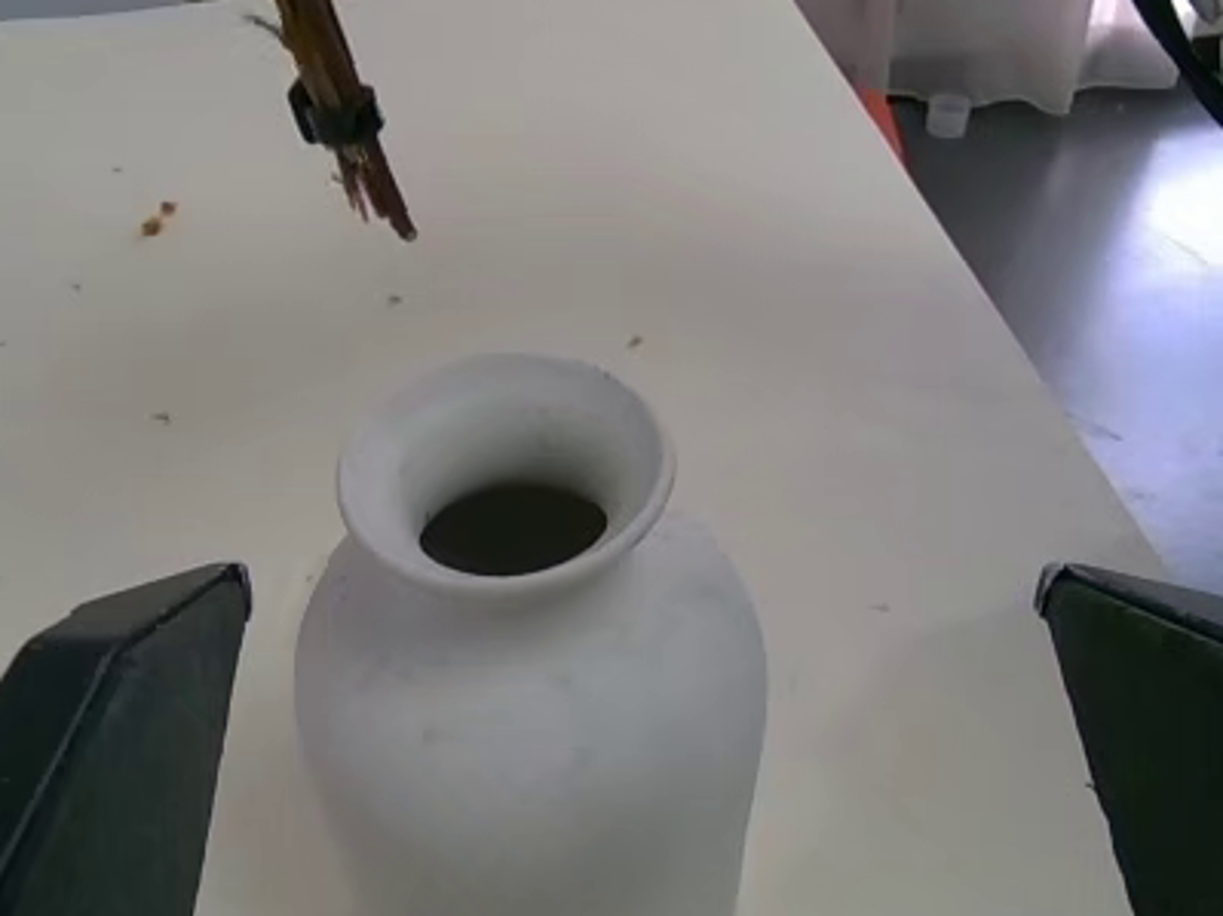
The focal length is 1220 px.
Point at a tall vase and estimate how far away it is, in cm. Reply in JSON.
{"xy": [534, 681], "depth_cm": 16.0}
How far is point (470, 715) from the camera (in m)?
0.161
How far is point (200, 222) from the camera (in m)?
0.455
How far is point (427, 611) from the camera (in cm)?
16.3
